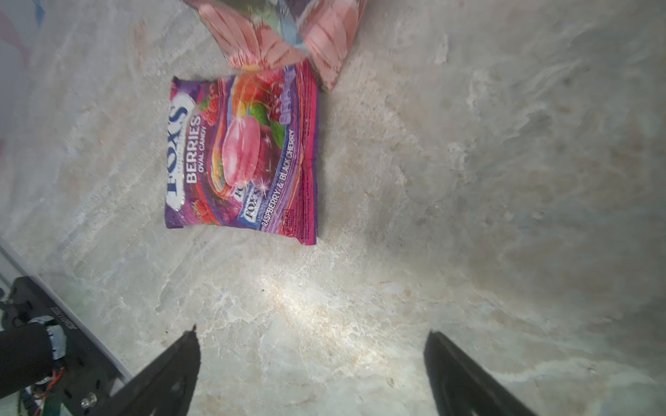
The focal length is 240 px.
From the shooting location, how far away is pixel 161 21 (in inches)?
9.91

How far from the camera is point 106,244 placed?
0.254m

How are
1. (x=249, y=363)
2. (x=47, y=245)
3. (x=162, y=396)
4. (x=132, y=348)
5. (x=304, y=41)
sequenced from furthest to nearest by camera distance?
1. (x=47, y=245)
2. (x=132, y=348)
3. (x=249, y=363)
4. (x=304, y=41)
5. (x=162, y=396)

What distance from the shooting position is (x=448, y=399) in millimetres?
85

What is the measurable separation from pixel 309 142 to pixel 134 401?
0.167 m

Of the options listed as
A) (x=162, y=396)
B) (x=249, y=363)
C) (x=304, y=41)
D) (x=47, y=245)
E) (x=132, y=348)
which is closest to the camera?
(x=162, y=396)

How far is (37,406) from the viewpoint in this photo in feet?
0.839

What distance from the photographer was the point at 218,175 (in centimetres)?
18.2

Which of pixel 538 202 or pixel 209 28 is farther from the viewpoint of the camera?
pixel 209 28

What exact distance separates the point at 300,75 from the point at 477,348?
22.2 cm

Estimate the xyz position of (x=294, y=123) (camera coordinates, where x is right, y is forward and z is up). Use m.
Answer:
(-0.031, 0.183, 0.061)

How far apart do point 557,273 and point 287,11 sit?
0.226 metres

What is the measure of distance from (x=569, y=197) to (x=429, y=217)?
8.3 cm

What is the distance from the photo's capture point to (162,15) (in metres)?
0.252

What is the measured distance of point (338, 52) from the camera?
177mm

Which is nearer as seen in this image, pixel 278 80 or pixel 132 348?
pixel 278 80

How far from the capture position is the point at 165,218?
211mm

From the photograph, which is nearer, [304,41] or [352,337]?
[304,41]

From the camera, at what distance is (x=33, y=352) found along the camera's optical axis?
22.4 centimetres

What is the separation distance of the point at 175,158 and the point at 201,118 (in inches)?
1.59

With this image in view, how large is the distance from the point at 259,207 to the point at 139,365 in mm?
224

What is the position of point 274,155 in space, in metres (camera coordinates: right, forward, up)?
(-0.046, 0.178, 0.037)

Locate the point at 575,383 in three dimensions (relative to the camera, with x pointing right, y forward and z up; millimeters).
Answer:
(149, 160, -102)
